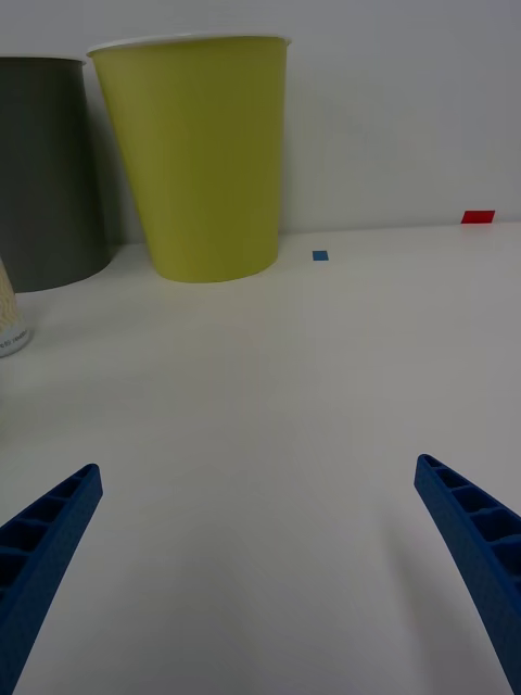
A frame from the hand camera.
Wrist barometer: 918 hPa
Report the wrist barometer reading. The wrist barometer reads 918 hPa.
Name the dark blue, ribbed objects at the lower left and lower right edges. The gripper's fingers
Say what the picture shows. Two bins, one dark gray and one yellow-green, stand against a white wall on a white surface, with blue gripper fingers in the foreground.
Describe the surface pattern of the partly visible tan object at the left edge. It has a mottled tan pattern with a pale band carrying small dark lettering near its base.
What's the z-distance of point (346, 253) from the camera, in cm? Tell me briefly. Looks like 54.4cm.
